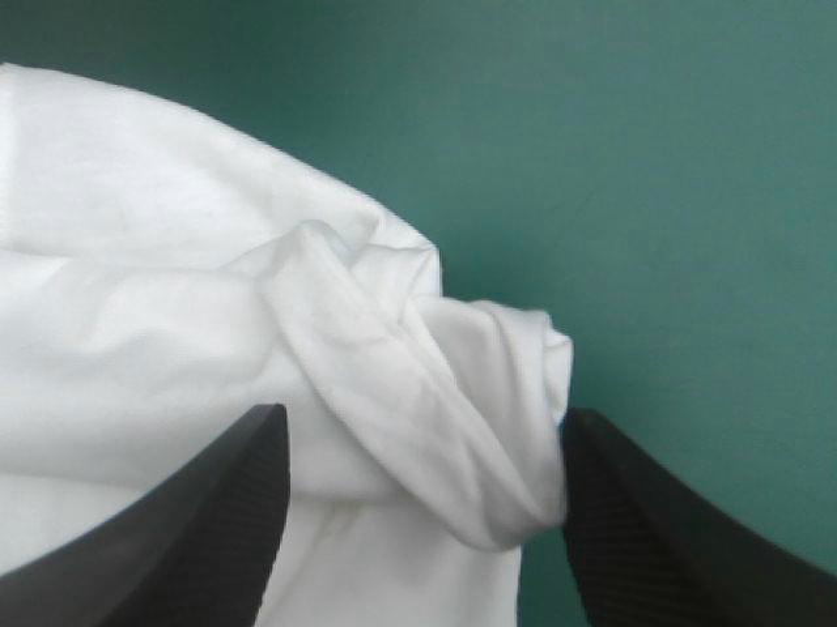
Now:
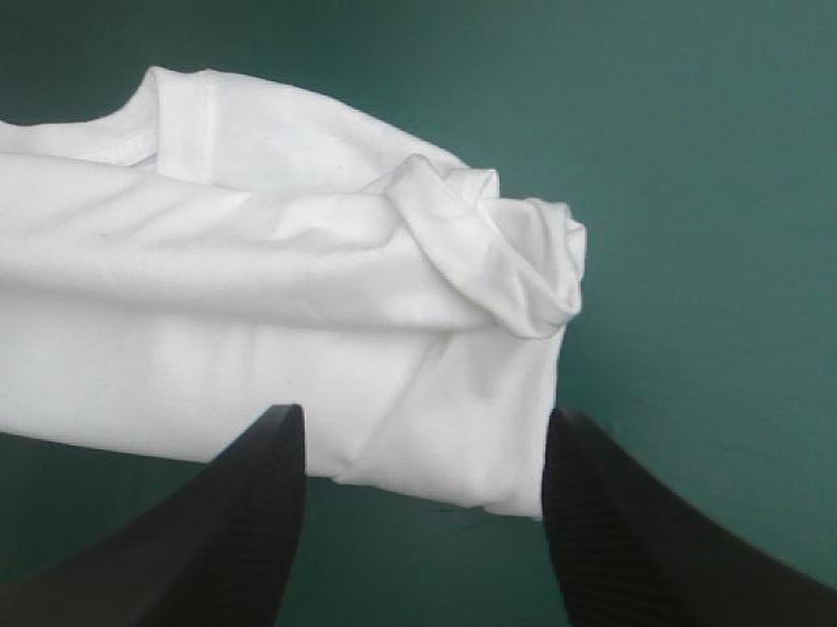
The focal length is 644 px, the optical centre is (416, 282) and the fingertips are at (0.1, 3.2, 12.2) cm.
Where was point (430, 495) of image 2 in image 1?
out of view
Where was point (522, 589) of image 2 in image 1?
out of view
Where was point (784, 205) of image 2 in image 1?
out of view
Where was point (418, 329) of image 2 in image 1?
[312, 497]
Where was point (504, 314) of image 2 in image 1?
[443, 507]
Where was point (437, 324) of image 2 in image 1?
[340, 494]
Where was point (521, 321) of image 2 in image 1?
[469, 522]
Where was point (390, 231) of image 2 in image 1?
[264, 355]
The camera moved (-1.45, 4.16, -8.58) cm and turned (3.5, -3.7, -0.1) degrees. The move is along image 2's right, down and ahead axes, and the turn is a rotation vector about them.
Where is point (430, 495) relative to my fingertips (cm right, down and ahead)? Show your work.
In image 1: out of view, so can't triangulate
Estimated depth: about 22.9 cm
Right of the camera = (x - centre x) * depth / focal length = (430 - 416) * 22.9 / 644 = 0.5 cm
Down from the camera = (y - centre y) * depth / focal length = (495 - 282) * 22.9 / 644 = 7.6 cm
From the fingertips = (right, down, depth) - fingertips = (0.5, 7.6, 22.9) - (0.1, 3.2, 12.2) = (0.4, 4.4, 10.7) cm
Between the fingers? no
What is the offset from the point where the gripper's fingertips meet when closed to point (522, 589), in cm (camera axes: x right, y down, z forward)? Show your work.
In image 1: out of view, so can't triangulate
Estimated depth: about 25.4 cm
Right of the camera = (x - centre x) * depth / focal length = (522 - 416) * 25.4 / 644 = 4.2 cm
Down from the camera = (y - centre y) * depth / focal length = (589 - 282) * 25.4 / 644 = 12.1 cm
From the fingertips = (right, down, depth) - fingertips = (4.2, 12.1, 25.4) - (0.1, 3.2, 12.2) = (4.1, 8.9, 13.2) cm
Between the fingers? no
